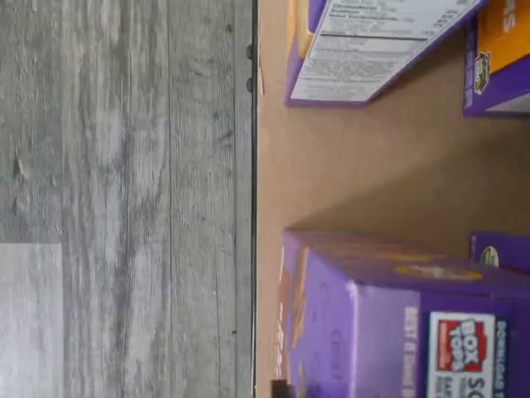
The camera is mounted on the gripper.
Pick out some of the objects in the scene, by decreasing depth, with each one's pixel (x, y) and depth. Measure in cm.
purple cardboard box: [502, 249], 26.1 cm
purple cardboard box: [497, 80], 25.6 cm
purple cardboard box: [344, 53], 18.7 cm
purple cardboard box: [360, 316], 9.7 cm

